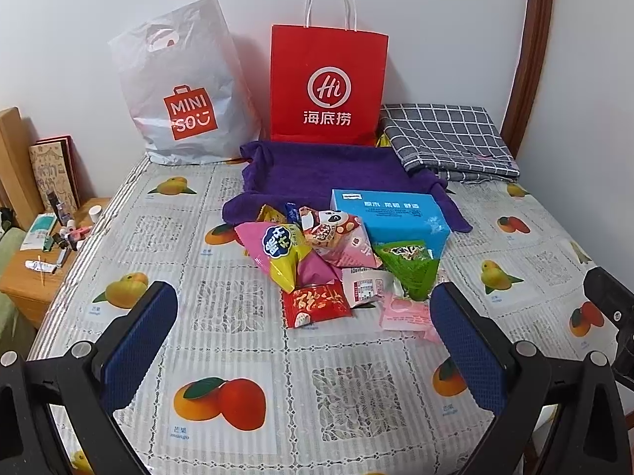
[request] Would a gripper nudging the white Miniso plastic bag at column 181, row 78 straight to the image's closest side edge push it right or left?
[reply] left
[request] If this photo were flipped top-to-bottom, on which side would the white Miniso plastic bag at column 181, row 78 appear, right or left?
[reply] left
